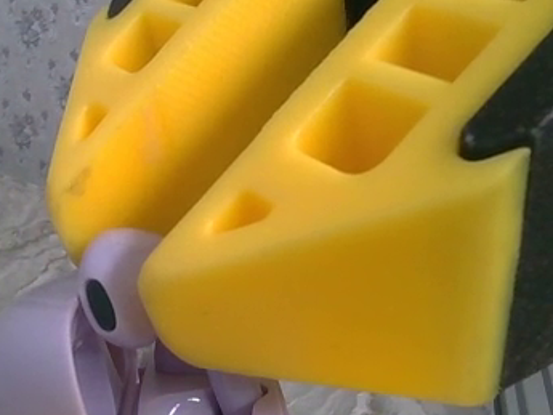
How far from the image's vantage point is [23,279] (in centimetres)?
54.8

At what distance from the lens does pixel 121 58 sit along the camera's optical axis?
0.092 m

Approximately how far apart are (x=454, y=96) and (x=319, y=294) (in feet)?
0.074

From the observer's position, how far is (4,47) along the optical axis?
0.739m

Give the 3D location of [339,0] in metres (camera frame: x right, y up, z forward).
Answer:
(0.009, 0.031, 0.097)

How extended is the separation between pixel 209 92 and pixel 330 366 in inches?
1.58

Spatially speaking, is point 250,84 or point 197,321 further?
point 250,84

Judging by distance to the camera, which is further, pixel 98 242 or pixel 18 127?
pixel 18 127

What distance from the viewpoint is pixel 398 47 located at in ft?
0.234

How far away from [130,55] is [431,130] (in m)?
0.051

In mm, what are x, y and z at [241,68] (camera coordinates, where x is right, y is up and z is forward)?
(-5, 19, 89)

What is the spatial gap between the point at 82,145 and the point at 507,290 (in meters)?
0.054

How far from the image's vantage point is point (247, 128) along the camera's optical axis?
92 mm

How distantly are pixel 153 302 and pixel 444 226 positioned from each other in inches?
1.19

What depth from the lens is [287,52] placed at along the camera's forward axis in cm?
9.4

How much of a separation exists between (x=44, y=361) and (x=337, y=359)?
0.032 metres

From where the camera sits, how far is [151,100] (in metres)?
0.081

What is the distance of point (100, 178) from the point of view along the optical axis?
79 millimetres

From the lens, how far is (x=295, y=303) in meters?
0.064

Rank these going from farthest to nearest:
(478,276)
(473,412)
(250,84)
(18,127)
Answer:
(18,127) → (473,412) → (250,84) → (478,276)

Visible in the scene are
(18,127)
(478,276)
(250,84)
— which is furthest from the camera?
(18,127)

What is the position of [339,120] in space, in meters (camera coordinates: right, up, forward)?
(0.007, 0.009, 0.070)
